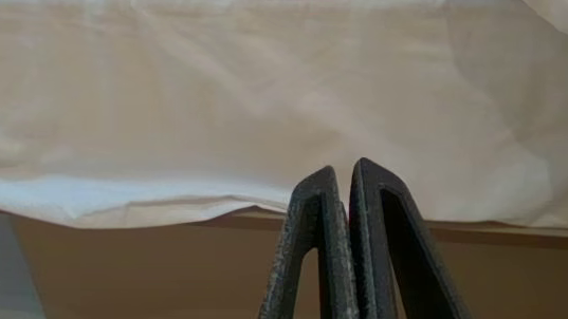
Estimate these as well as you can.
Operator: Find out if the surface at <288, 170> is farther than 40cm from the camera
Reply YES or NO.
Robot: YES
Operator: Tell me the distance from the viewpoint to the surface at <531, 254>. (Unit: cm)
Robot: 78.1cm
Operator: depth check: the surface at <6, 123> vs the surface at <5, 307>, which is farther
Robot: the surface at <5, 307>
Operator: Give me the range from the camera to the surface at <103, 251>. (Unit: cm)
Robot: 88.8cm
